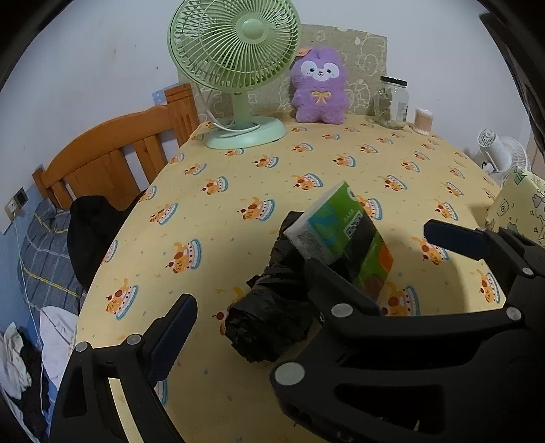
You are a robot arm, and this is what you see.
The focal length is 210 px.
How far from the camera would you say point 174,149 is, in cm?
55.8 cm
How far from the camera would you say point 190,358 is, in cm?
11.6 cm
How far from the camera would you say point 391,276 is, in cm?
14.9 cm
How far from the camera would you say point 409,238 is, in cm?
17.4 cm
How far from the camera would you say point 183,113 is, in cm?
45.9 cm
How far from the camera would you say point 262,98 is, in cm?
48.4 cm
